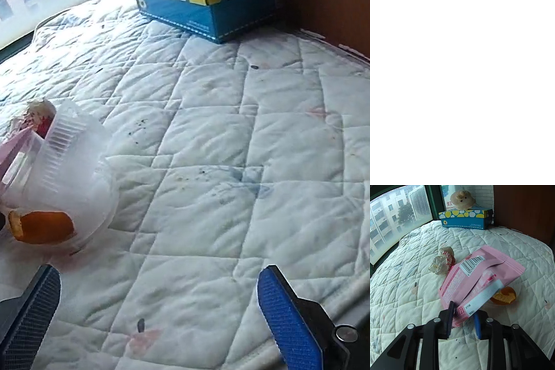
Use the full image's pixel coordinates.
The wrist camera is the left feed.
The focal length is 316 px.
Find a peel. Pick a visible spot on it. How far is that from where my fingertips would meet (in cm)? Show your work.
Where the fingertips would meet: pixel (161, 273), depth ≈ 12.9 cm
Peel: pixel (44, 227), depth ≈ 22.3 cm
Forward = object depth - fingertip depth = 22.3 - 12.9 = 9.4 cm
Right of the fingertips ≈ -8.6 cm
Down from the fingertips ≈ -0.6 cm
Straight-line distance = √(forward² + right² + down²) = √(9.4² + (-8.6)² + (-0.6)²) = 12.8 cm
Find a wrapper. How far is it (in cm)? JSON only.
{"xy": [3, 163], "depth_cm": 21.5}
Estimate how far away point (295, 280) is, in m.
0.171
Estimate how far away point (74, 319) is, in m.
0.198
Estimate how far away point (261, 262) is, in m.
0.186
